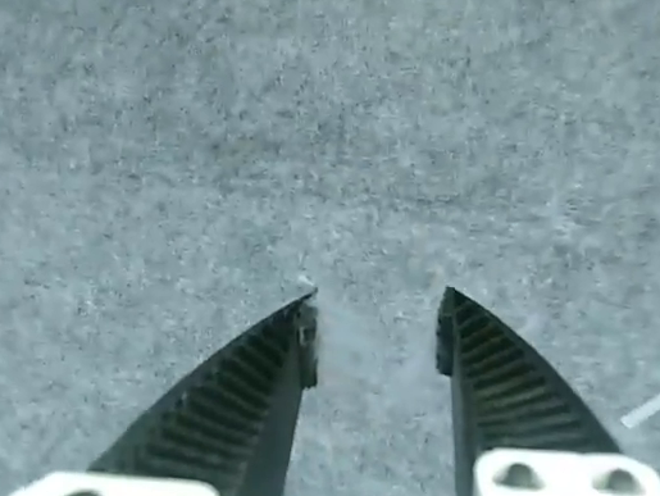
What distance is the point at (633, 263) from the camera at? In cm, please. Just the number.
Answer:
17.8
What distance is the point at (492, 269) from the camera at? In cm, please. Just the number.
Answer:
19.1
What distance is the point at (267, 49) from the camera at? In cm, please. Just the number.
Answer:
21.0
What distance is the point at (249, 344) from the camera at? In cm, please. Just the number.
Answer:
11.9
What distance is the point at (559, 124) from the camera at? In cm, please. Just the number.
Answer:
18.3
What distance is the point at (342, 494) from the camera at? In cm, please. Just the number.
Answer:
20.9
